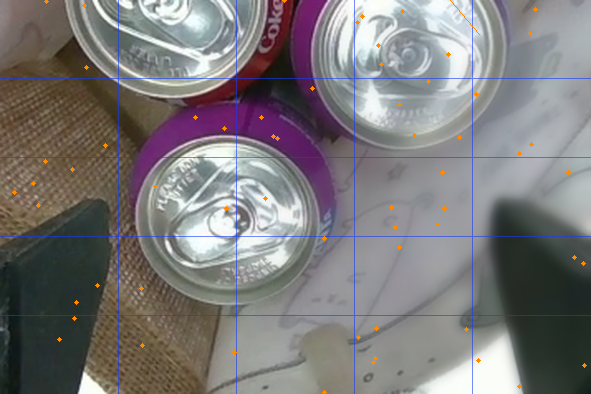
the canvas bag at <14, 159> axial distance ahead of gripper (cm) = 3.4
